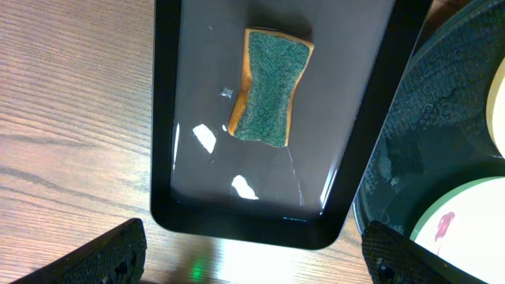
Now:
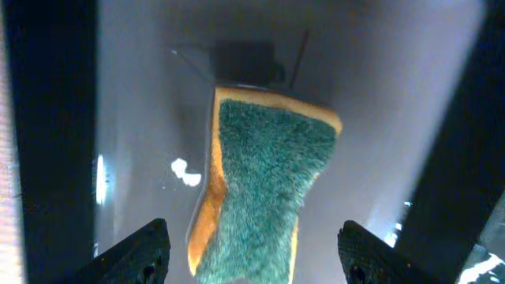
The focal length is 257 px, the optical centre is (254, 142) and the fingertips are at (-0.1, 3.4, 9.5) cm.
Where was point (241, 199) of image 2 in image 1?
[259, 87]
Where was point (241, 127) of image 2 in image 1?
[260, 46]
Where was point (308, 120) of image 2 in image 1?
[294, 42]
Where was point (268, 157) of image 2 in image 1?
[274, 65]
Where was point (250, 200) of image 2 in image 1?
[264, 90]
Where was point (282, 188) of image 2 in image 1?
[281, 82]
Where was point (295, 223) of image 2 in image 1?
[288, 102]
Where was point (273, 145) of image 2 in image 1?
[276, 58]
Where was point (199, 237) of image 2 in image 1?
[235, 115]
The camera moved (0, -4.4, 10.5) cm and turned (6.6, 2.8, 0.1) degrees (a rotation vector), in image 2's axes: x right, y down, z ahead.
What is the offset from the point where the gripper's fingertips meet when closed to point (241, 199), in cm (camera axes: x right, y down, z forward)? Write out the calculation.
Same point in image 1: (259, 87)
Lens distortion: small
Without the rotation = (259, 87) rotated by (-6.6, -2.8, -0.1) degrees = (246, 117)
Disparity in y = 117 - 199 = -82 px
Pixels from centre = 117 - 142 = -25 px
Depth = (focal length * move down - pixels from centre * move ahead) / disparity = (257 * (-4.4) - (-25) * 10.5) / (-82) = (-1130.8 - (-262.5)) / (-82) = -868.3 / (-82) = 10.6 cm
Right of the camera = (x - centre x) * depth / focal length = (241 - 254) * 10.6 / 257 = -0.5 cm
Down from the camera = (y - centre y) * depth / focal length = (199 - 142) * 10.6 / 257 = 2.4 cm
From the fingertips = (right, down, depth) - fingertips = (-0.5, 2.4, 10.6) - (-0.1, 3.4, 9.5) = (-0.4, -1.0, 1.1) cm
Is that point where the fingertips would close? maybe
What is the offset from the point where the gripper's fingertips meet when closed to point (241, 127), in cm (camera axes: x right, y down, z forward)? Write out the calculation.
Same point in image 1: (260, 46)
Lens distortion: small
Without the rotation = (260, 46) rotated by (-6.6, -2.8, -0.1) degrees = (247, 78)
Disparity in y = 78 - 127 = -49 px
Pixels from centre = 78 - 142 = -64 px
Depth = (focal length * move down - pixels from centre * move ahead) / disparity = (257 * (-4.4) - (-64) * 10.5) / (-49) = (-1130.8 - (-672)) / (-49) = -458.8 / (-49) = 9.4 cm
Right of the camera = (x - centre x) * depth / focal length = (241 - 254) * 9.4 / 257 = -0.5 cm
Down from the camera = (y - centre y) * depth / focal length = (127 - 142) * 9.4 / 257 = -0.5 cm
From the fingertips = (right, down, depth) - fingertips = (-0.5, -0.5, 9.4) - (-0.1, 3.4, 9.5) = (-0.4, -3.9, -0.1) cm
Is that point where the fingertips would close? no
